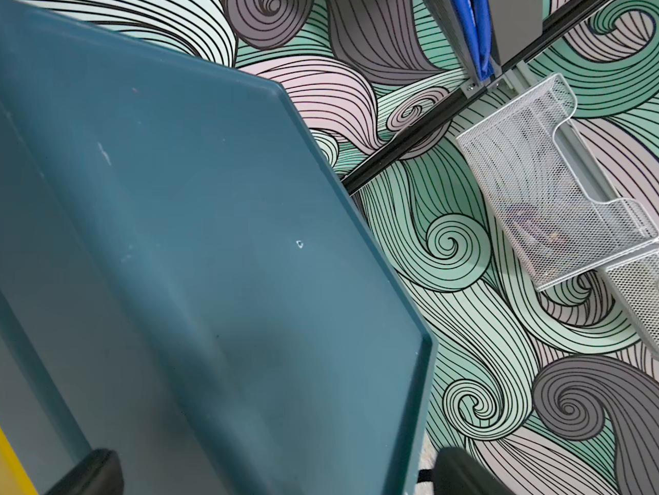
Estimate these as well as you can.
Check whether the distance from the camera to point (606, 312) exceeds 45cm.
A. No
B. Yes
B
